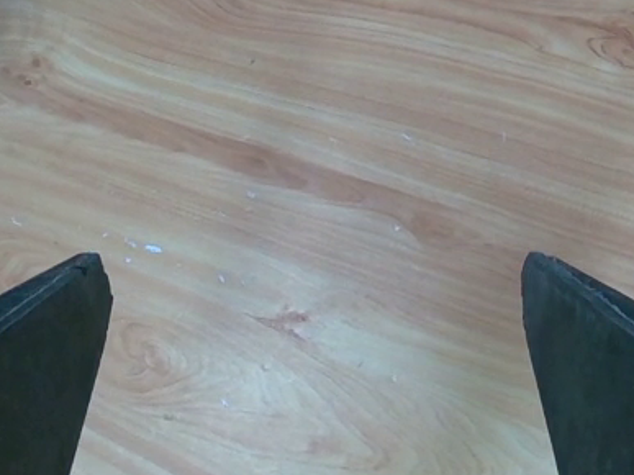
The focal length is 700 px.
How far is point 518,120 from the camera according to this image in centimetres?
29.5

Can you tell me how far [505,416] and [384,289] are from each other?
0.228ft

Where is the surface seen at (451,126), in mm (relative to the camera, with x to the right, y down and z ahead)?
(58, -48, 303)

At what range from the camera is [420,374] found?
0.956ft

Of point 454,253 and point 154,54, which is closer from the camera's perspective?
point 454,253

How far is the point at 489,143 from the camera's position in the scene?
29.7 cm

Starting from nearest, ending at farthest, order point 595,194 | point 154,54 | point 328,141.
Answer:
point 595,194 → point 328,141 → point 154,54

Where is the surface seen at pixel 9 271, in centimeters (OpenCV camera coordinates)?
(-15.4, 1.6, 35.1)

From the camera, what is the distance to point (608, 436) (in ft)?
0.352

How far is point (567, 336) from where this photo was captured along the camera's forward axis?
0.124 meters

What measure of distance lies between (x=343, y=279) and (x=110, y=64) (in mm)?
165

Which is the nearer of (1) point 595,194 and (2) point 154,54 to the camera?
(1) point 595,194

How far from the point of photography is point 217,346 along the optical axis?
12.45 inches

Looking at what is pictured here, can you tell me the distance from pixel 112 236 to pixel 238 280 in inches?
2.72

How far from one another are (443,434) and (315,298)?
7.6 centimetres

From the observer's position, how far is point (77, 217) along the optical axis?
34.5cm

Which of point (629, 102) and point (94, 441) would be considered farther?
point (94, 441)

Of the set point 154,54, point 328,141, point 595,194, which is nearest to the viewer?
point 595,194

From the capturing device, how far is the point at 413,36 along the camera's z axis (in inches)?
12.33

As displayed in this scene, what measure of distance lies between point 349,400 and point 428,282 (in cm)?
5.9

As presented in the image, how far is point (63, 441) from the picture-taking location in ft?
0.416

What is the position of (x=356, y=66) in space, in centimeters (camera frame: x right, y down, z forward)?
(1.8, -7.9, 31.8)
